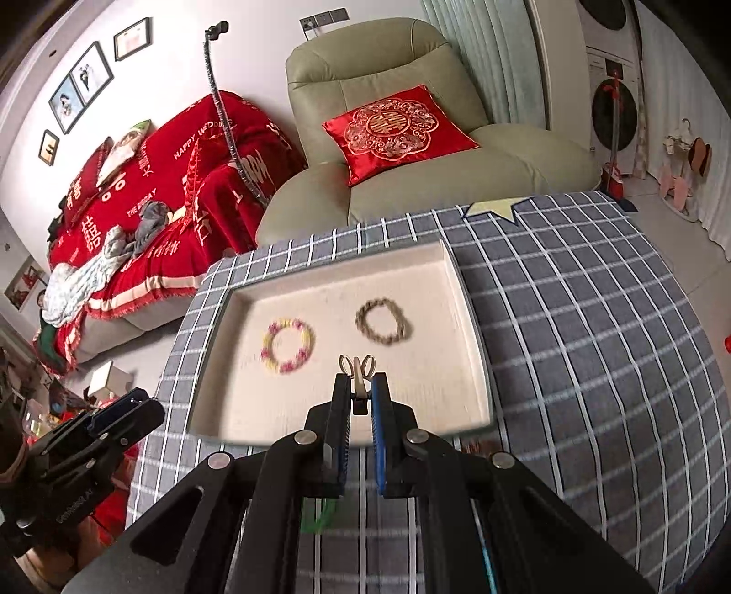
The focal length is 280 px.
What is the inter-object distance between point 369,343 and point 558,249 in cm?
26.2

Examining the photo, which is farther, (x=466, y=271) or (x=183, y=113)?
(x=183, y=113)

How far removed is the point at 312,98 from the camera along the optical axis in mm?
881

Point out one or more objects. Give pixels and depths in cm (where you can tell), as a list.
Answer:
- brown beaded bracelet (383,321)
- cream tray (463,299): 24.8 cm
- pink-and-yellow bead bracelet (288,345)

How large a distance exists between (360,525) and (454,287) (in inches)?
9.67

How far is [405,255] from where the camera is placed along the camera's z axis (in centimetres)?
31.8

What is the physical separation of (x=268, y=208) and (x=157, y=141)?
1153 millimetres

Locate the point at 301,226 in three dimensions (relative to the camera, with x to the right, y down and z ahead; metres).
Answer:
(-0.132, -0.198, 0.625)

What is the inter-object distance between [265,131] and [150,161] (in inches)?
28.51

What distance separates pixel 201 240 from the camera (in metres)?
0.809

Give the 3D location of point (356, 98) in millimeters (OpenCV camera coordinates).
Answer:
(-5, -830, 860)

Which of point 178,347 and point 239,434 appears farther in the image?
point 178,347

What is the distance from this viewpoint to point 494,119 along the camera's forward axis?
892 mm

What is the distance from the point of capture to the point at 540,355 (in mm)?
215

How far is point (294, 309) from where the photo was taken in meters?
0.344

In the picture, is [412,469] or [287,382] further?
[287,382]

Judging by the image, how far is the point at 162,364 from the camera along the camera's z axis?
122.7 centimetres

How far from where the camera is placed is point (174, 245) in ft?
3.077
